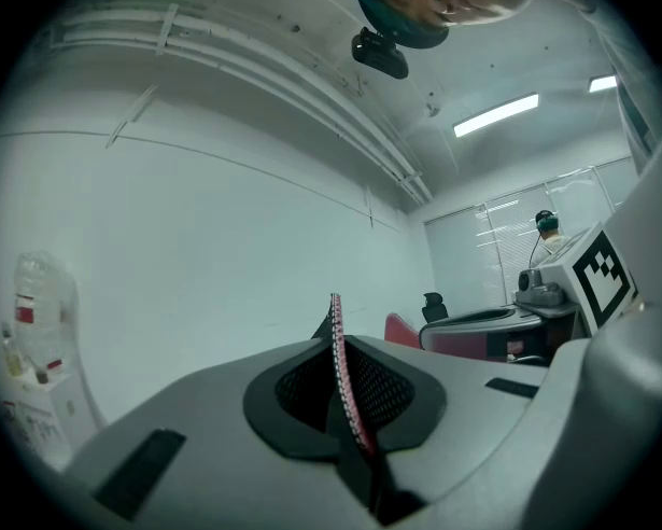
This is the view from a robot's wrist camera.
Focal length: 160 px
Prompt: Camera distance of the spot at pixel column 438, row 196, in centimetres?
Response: Approximately 234.6 centimetres

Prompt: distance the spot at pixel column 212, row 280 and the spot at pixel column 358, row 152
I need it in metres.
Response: Approximately 2.431 metres

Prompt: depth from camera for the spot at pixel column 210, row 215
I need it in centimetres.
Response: Approximately 76.4 centimetres

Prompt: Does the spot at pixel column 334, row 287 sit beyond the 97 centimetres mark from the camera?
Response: Yes

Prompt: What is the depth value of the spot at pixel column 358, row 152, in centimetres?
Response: Approximately 208.3 centimetres

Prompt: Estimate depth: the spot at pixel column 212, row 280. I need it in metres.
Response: Approximately 0.744 metres

